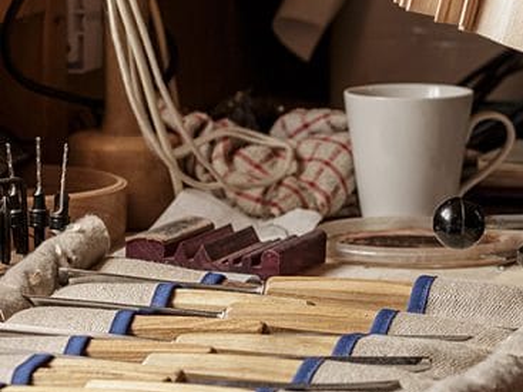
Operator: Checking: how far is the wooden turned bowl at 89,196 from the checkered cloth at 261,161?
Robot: 0.7 ft
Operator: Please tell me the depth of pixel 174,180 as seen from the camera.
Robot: 7.0 ft
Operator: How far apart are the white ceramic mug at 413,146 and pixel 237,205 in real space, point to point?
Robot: 0.5 ft
